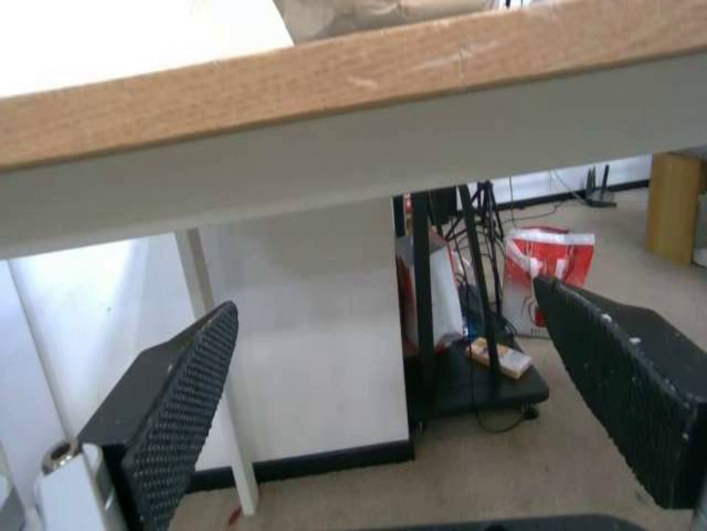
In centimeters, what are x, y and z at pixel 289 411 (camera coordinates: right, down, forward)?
(-17.0, 27.6, 94.6)

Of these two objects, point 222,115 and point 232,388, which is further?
point 232,388

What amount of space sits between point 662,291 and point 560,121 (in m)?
1.807

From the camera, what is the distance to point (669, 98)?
0.186 m

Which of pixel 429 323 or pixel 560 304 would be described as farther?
pixel 429 323

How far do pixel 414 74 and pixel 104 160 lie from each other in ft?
0.495

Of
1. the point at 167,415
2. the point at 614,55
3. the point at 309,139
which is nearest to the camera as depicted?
the point at 167,415

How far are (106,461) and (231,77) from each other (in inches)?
4.58

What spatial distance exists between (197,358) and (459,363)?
1157mm

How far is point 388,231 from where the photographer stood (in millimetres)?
832

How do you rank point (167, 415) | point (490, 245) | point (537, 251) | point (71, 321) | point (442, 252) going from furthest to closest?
point (490, 245)
point (537, 251)
point (442, 252)
point (71, 321)
point (167, 415)

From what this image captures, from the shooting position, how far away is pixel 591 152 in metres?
0.229

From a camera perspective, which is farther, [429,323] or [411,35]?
[429,323]

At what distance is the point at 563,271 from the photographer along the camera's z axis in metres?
1.263

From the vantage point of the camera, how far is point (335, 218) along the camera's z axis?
0.819m

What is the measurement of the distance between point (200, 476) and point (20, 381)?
45.4cm

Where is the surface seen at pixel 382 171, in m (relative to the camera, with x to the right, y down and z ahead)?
(0.017, -0.046, 0.224)

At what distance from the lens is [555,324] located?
0.107m

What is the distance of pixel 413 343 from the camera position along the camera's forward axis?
117.1cm

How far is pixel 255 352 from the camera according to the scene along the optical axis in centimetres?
90.0

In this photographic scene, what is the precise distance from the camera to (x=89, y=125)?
149 millimetres

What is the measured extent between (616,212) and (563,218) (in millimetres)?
352

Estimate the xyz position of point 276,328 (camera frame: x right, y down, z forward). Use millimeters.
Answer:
(-192, 105, 884)
